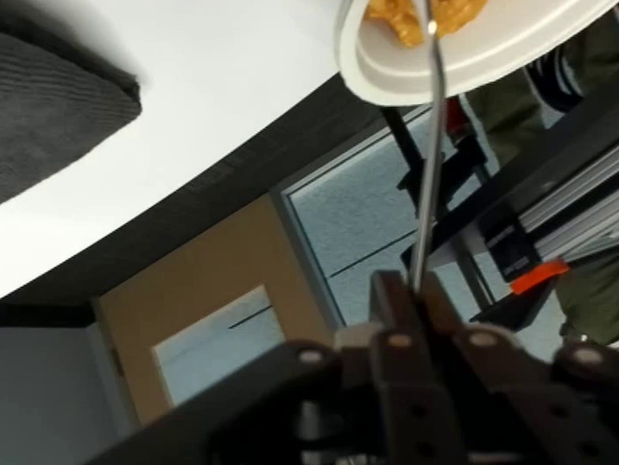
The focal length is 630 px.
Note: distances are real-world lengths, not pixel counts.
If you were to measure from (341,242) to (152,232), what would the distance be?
2.316 feet

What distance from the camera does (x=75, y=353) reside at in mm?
2706

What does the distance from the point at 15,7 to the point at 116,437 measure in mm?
2785

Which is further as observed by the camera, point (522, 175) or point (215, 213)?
point (215, 213)

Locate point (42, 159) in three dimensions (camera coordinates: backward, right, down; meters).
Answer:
(-0.275, -0.117, -0.032)

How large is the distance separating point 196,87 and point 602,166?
9.62 inches

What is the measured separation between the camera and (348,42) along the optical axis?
0.227 meters

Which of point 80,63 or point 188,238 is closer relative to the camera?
point 80,63

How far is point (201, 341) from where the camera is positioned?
2.592 m

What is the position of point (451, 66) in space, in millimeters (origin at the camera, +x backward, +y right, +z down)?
(-302, 66, -78)

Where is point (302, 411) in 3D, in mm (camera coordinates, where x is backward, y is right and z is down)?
(-115, -1, 33)

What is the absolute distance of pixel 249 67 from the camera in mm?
320

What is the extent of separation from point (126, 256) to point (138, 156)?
2223 mm

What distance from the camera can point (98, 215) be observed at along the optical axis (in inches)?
15.61

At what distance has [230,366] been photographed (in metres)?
2.524

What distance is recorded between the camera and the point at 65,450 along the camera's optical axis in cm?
242.1

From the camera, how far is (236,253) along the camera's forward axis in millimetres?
2480

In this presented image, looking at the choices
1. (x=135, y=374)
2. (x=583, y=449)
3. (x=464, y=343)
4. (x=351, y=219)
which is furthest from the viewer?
(x=135, y=374)

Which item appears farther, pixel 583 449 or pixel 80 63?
pixel 80 63

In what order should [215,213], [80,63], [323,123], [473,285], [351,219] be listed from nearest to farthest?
[80,63], [473,285], [323,123], [351,219], [215,213]

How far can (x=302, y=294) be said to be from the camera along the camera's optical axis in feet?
7.670

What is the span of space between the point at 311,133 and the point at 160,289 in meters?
1.033

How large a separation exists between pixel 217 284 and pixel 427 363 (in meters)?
2.456
